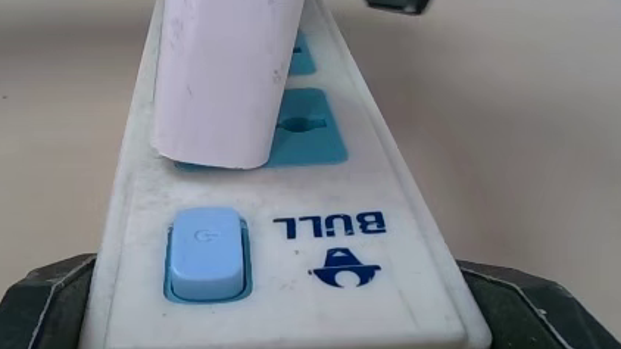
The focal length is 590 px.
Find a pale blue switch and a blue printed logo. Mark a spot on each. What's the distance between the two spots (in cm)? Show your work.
Pale blue switch: at (208, 256), depth ≈ 8.5 cm
Blue printed logo: at (342, 259), depth ≈ 8.8 cm
Gap across the image ≈ 2.0 cm
Depth gap = 8.8 - 8.5 = 0.3 cm
Total distance = sqrt(gap across the image^2 + depth gap^2) = sqrt(2.0^2 + 0.3^2) = 2.0 cm
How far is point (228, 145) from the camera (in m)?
0.102
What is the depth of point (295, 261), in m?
0.088
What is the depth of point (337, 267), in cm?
8.6
